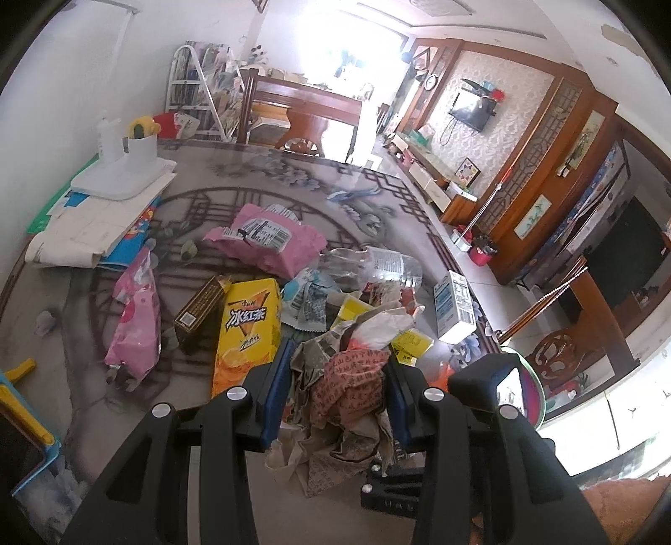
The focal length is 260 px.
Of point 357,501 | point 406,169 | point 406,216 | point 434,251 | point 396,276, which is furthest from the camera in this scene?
point 406,169

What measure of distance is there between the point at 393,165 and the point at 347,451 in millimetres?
3715

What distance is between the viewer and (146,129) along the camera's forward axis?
0.955 feet

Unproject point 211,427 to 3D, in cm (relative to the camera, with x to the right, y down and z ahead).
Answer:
(-3.5, 4.1, 5.8)

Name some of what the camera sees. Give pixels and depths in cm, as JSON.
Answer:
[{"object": "paper wad", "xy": [347, 403], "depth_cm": 9.3}]

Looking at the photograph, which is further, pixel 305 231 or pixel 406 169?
pixel 406 169

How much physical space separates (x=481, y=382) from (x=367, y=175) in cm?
67.4

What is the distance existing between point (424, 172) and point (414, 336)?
3.024 meters

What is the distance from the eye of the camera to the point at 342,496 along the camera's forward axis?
190 millimetres

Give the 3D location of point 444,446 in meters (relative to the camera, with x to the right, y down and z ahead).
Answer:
(0.028, 0.042, 0.053)

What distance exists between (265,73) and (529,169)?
2.873 meters

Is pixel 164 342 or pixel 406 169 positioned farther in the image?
pixel 406 169

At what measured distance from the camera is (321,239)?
350 mm

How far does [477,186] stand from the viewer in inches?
97.48

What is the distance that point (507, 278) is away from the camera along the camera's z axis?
216.1cm

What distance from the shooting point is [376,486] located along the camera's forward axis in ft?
0.444

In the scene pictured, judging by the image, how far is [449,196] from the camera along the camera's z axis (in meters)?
2.461

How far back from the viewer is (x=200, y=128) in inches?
32.02
